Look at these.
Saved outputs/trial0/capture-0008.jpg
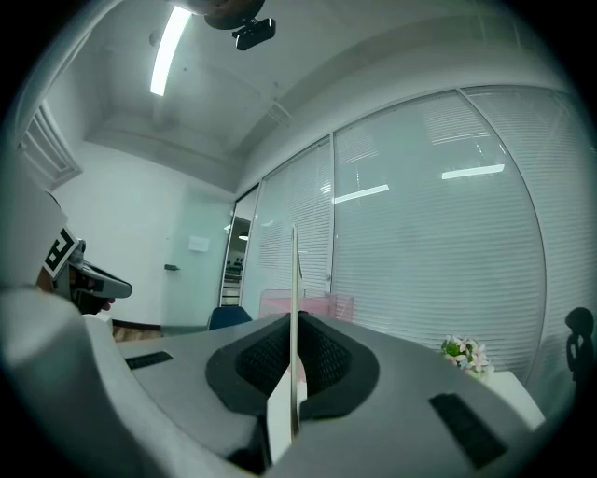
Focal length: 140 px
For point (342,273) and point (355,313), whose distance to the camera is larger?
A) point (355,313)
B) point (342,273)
B)
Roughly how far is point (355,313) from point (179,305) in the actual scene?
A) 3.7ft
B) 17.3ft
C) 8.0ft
C)
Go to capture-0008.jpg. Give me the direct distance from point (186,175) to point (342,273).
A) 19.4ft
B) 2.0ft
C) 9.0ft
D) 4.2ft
C)
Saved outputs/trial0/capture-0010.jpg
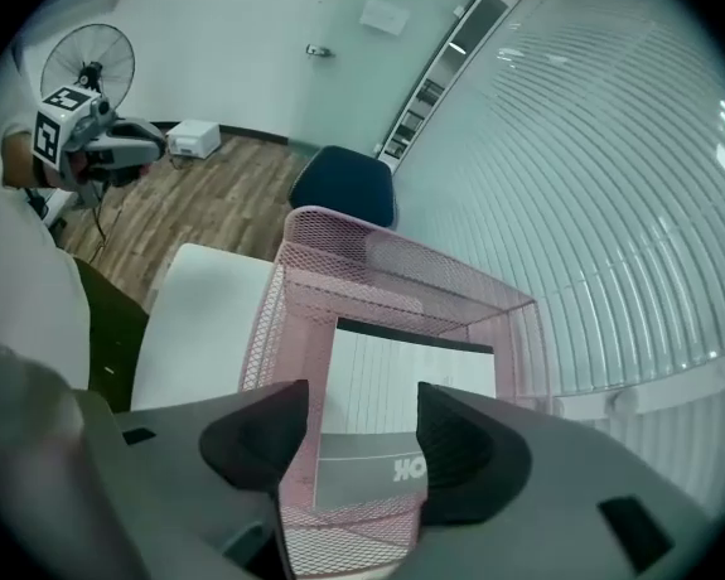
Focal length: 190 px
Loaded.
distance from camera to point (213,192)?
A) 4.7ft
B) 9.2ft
A)
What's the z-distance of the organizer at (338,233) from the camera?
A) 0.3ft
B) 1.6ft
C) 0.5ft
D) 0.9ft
C)
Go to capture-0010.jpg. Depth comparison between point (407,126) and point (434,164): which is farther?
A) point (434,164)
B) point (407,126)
B)
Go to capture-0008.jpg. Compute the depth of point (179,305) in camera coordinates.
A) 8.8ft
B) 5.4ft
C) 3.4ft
B)
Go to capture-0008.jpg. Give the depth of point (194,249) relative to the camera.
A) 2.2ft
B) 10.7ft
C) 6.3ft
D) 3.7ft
C)
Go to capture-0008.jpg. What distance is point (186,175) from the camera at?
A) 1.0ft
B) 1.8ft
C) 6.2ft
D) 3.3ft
C)
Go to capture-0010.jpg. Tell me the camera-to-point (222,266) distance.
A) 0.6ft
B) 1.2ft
B)
